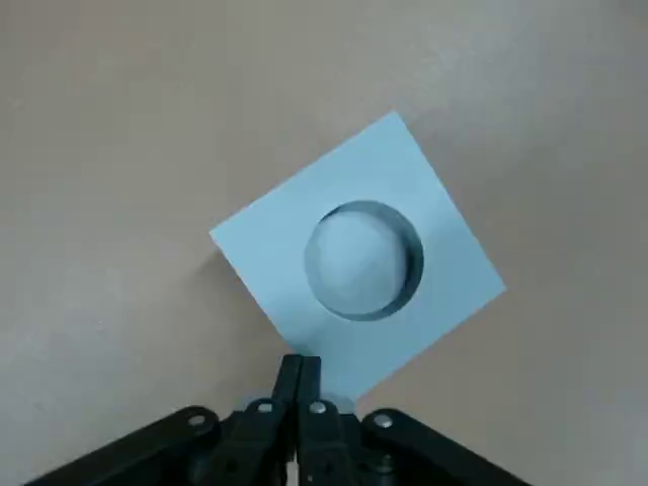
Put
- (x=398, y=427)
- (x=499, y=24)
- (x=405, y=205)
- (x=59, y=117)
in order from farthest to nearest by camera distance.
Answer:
(x=499, y=24) → (x=59, y=117) → (x=405, y=205) → (x=398, y=427)

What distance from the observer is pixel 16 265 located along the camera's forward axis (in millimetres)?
223

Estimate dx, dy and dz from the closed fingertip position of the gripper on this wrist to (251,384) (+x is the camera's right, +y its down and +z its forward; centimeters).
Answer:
(-3.7, 3.2, 8.4)

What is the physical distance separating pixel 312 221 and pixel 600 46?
239mm

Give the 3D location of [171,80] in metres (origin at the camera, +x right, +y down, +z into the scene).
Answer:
(-0.090, -0.098, 0.227)

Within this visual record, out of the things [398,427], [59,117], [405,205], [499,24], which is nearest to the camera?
[398,427]

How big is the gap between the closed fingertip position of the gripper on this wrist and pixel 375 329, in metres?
0.034

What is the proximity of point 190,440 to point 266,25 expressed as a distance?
0.737ft

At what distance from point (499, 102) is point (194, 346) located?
243 millimetres

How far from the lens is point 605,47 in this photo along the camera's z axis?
0.830 feet

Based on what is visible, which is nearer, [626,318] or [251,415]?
[251,415]

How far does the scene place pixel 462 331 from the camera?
0.827ft

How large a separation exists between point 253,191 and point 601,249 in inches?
9.09

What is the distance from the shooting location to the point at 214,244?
0.234 metres

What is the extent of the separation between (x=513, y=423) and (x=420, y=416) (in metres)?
0.064

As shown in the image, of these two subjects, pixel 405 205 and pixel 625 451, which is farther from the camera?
pixel 625 451

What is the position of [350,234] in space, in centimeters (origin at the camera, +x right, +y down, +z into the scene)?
(1.1, -0.6, 17.2)

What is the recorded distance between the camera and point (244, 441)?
3.41 inches

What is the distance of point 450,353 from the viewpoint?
0.827ft

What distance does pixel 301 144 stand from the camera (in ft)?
0.777

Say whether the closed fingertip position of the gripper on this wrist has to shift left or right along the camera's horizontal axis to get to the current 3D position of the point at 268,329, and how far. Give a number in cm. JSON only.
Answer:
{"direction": "left", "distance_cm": 2.6}

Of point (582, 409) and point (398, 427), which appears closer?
point (398, 427)

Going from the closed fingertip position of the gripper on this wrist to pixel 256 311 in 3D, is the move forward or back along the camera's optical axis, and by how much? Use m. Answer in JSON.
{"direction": "forward", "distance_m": 0.083}

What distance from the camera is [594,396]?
0.863 feet

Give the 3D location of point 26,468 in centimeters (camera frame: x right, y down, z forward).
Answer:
(-17.4, 12.8, 22.8)

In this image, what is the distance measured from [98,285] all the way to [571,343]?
302 mm

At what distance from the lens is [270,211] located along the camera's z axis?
0.155 metres
